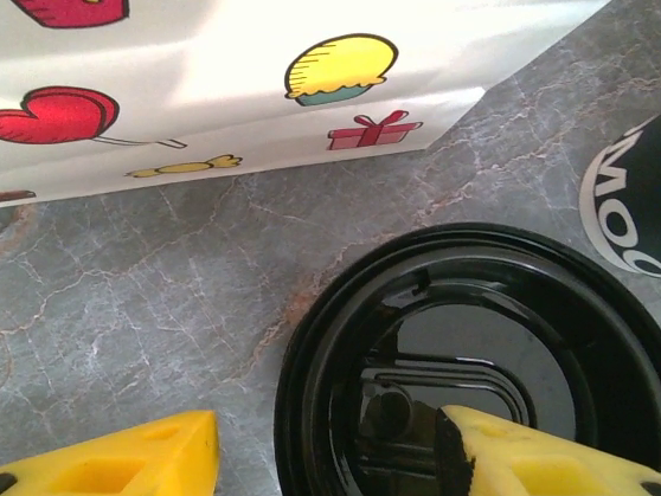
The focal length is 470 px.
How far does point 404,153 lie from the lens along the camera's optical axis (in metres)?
0.197

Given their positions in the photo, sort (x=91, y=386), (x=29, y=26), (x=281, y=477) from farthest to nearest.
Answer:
(x=91, y=386), (x=281, y=477), (x=29, y=26)

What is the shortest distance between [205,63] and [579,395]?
0.379 feet

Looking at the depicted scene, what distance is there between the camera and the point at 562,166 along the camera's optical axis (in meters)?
0.206

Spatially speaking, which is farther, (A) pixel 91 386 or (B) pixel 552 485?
(A) pixel 91 386

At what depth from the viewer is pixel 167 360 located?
178mm

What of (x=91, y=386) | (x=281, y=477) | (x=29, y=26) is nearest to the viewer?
(x=29, y=26)

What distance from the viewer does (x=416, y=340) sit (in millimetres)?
117

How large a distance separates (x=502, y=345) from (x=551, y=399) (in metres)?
0.018

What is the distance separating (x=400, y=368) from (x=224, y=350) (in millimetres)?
90

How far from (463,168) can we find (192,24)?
0.482 feet

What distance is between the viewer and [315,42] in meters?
0.089

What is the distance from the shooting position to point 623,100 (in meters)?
0.212

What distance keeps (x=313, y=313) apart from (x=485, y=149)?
0.434 ft

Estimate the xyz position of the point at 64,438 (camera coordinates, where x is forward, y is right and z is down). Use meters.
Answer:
(0.170, -0.101, 0.072)

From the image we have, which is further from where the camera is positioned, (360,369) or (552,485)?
(360,369)

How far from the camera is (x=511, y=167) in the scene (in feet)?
0.665

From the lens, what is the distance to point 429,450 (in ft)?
0.366

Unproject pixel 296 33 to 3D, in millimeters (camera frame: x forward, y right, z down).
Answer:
(85, -6, -39)

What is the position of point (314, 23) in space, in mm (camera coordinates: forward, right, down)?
(82, -3, -39)

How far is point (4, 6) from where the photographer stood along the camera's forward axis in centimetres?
6.3

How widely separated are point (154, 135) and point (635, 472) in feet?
0.396

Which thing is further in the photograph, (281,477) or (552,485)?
(281,477)
